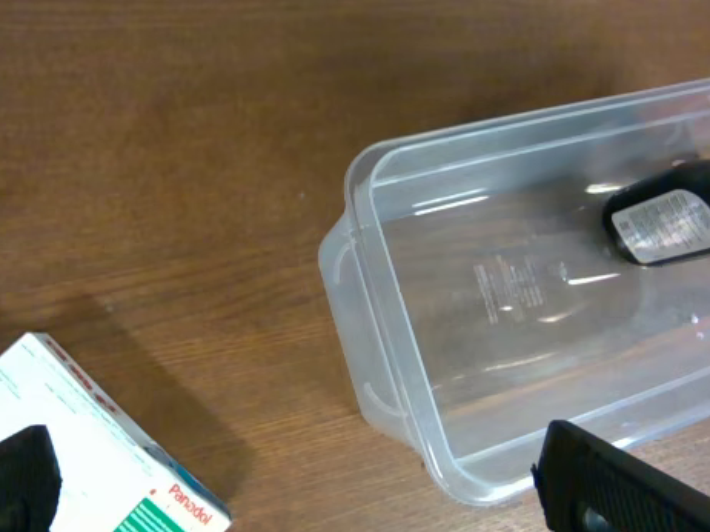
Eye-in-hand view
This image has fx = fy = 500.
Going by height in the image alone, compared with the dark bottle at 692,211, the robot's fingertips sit lower.
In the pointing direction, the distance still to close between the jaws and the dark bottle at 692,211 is 17.2 cm.
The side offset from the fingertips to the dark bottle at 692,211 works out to 20.0 cm right.
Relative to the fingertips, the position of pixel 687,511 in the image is lower.
